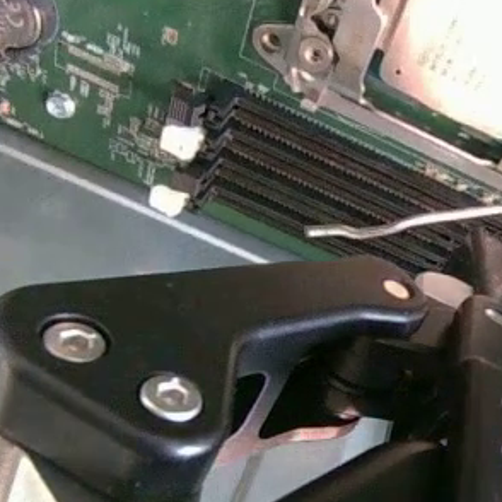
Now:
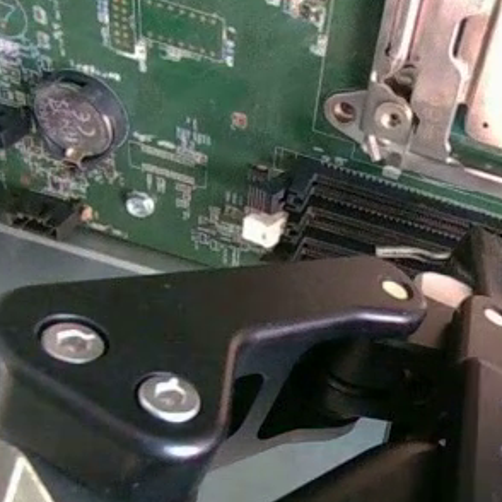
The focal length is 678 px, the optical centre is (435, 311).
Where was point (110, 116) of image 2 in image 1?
[41, 11]
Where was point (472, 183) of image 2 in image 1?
[381, 126]
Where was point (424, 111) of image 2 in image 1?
[344, 52]
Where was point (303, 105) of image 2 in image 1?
[232, 29]
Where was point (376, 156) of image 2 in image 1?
[296, 88]
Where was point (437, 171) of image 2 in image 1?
[351, 111]
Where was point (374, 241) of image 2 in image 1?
[286, 172]
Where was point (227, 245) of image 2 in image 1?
[144, 158]
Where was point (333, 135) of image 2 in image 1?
[258, 63]
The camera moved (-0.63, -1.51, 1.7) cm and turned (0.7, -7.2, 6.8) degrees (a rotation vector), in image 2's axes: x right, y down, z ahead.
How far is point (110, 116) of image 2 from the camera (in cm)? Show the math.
Match in image 1: (41, 11)
Lens distortion: too large to triangulate
Depth ≈ 16.8 cm
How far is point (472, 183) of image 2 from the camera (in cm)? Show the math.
Match in image 1: (381, 126)
Lens distortion: small
Corrected for the turn = (381, 126) rotated by (-0.7, 7.2, -6.8) degrees = (445, 138)
Parallax in y = 138 - 183 = -45 px
Pixels from centre = 138 - 311 = -173 px
Depth = (focal length · move down - pixels from centre · move ahead) / parallax = (678 · (-1.51) - (-173) · 1.7) / (-45) = (-1023.78 - (-294.1)) / (-45) = -729.68 / (-45) = 16.2 cm
